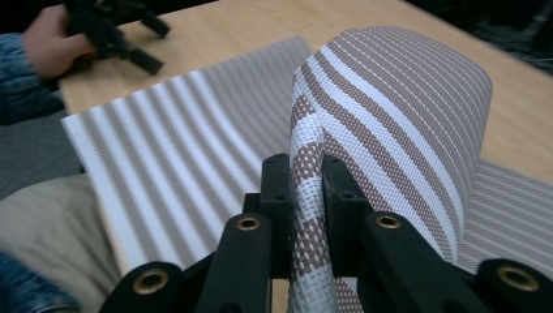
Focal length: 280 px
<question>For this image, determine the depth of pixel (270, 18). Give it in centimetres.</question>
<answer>49.2 cm</answer>
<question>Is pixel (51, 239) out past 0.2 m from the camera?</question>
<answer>yes</answer>
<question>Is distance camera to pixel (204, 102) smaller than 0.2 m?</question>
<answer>no</answer>
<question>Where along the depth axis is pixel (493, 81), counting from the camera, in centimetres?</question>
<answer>40.2 cm</answer>
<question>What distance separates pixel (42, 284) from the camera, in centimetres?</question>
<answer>27.9 cm</answer>
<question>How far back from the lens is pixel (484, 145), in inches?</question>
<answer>12.9 in</answer>
